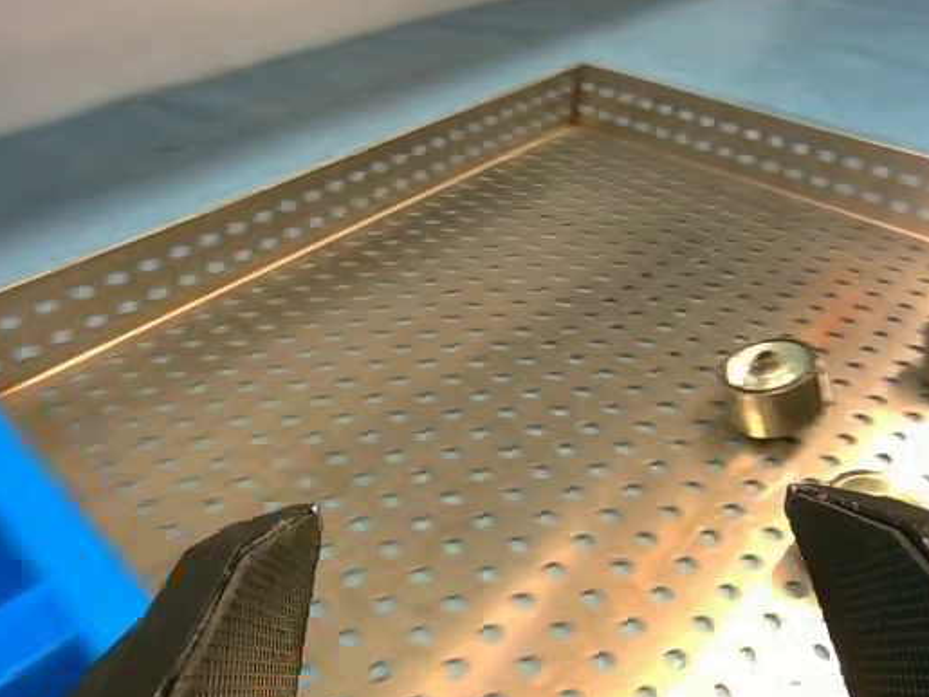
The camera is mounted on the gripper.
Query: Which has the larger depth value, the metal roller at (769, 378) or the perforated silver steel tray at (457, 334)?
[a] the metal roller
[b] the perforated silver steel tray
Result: b
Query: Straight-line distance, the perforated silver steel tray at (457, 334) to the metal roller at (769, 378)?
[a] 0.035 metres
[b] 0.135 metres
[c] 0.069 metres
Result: b
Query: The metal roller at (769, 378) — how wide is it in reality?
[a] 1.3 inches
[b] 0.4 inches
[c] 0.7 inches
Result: a
